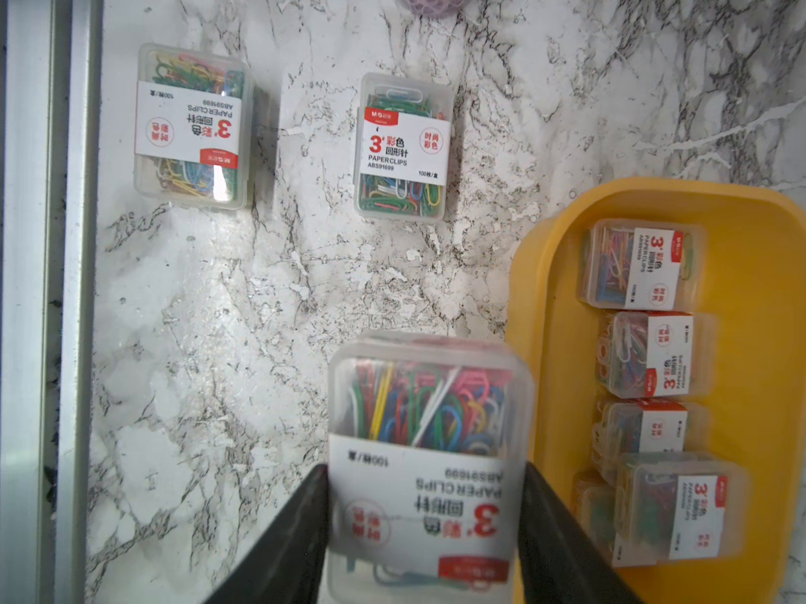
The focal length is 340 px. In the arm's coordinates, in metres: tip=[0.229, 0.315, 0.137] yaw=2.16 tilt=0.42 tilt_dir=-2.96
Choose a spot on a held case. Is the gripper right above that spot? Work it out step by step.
Held case: pixel (423, 409)
Spot straight below the gripper: (426, 486)
Gap right in the picture ≈ -0.003 m
Gap up in the picture ≈ 0.025 m
Picture right, in the arm's axes = (cos(yaw), sin(yaw)) = (cos(2.16), sin(2.16)) = (-0.556, 0.831)
Picture up, in the arm's axes = (-sin(yaw), cos(yaw)) = (-0.831, -0.556)
Move = gap right · picture right + gap up · picture up = -0.003 · (-0.556, 0.831) + 0.025 · (-0.831, -0.556) = (-0.019, -0.016) m
Goal = tip + move = (0.229, 0.315) + (-0.019, -0.016) = (0.210, 0.299) m
Length of the move = √((-0.019)² + (-0.016)²) = 0.025 m
Lined up (within 0.02 m)? 0.025 ≥ 0.02, so no
